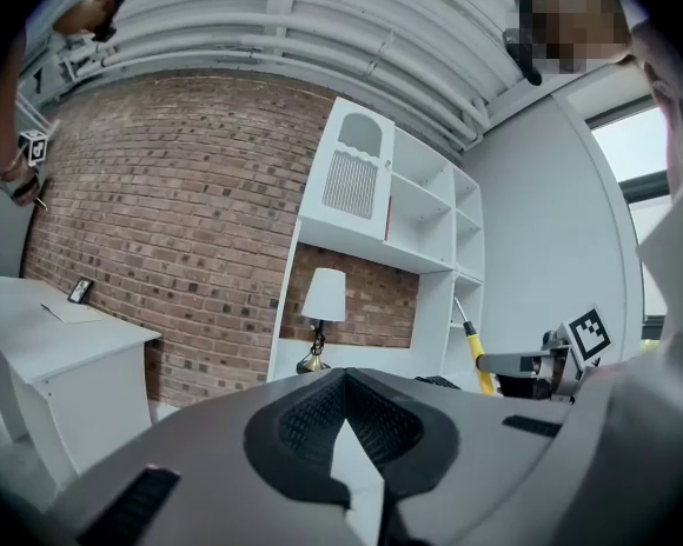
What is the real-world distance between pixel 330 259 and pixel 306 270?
0.128 metres

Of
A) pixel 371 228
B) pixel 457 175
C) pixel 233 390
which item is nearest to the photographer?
pixel 371 228

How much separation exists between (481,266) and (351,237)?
0.782 meters

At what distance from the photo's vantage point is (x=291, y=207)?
2.742 ft

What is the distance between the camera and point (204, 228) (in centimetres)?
68.9

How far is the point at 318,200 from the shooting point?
21.47 inches

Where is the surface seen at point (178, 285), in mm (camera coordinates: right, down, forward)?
(-724, 45, 627)

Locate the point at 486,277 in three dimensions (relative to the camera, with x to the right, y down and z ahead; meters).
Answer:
(1.057, 0.018, 1.082)

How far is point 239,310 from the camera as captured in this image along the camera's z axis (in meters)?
0.713

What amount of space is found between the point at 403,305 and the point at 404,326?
0.127m

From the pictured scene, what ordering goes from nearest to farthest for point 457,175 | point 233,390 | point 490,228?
point 233,390, point 457,175, point 490,228

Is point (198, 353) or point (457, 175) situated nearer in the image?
point (198, 353)

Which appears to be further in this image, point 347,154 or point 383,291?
point 383,291

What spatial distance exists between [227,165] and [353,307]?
97.8cm

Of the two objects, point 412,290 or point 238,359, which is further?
point 412,290

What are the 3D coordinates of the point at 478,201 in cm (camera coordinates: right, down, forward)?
(85.1, -45.6, 91.4)

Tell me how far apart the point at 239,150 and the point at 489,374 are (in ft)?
4.072

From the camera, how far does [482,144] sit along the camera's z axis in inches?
46.88

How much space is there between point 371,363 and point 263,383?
525 millimetres

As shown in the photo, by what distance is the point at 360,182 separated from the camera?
2.002 ft

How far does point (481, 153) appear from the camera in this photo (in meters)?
1.209

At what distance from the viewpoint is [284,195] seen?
82.9 cm

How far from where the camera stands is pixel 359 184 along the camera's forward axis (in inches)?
23.92
